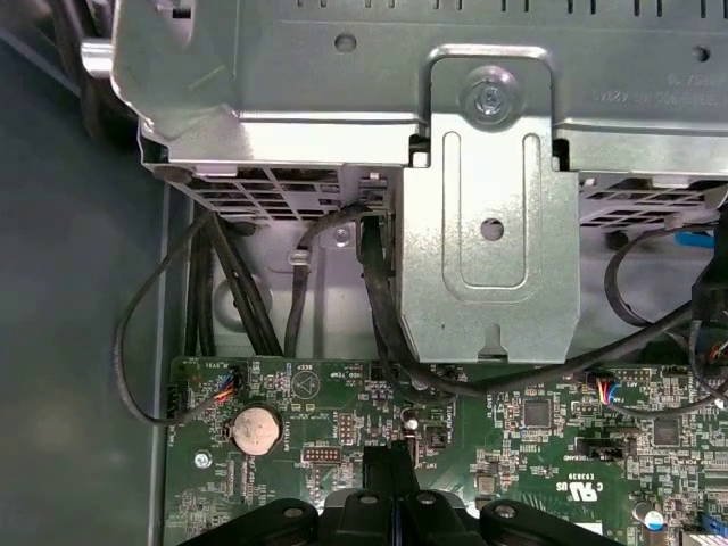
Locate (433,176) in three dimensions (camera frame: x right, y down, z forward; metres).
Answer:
(0.020, -0.027, 0.123)

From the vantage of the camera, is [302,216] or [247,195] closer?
[247,195]

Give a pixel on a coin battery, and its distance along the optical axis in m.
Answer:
(256, 428), 0.192 m

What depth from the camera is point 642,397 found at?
200 millimetres

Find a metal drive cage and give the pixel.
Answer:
[489,228]

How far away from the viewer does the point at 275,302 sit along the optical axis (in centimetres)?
21.7

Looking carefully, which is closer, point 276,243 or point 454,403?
point 454,403

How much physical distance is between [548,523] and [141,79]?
117mm

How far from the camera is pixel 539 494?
19.6 cm

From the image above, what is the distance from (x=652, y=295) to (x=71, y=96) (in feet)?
0.819

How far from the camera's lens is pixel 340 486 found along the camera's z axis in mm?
196

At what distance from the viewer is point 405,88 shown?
124mm

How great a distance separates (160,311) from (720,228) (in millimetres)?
217

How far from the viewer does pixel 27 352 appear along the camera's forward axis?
117mm

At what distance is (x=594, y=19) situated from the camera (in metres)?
0.125

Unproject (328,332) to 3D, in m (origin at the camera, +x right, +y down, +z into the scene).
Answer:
(-0.016, 0.026, 0.215)

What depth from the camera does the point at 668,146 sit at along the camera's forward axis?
0.125 m

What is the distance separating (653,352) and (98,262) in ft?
0.775

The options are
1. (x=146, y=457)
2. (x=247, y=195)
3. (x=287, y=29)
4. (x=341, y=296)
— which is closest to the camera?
(x=287, y=29)
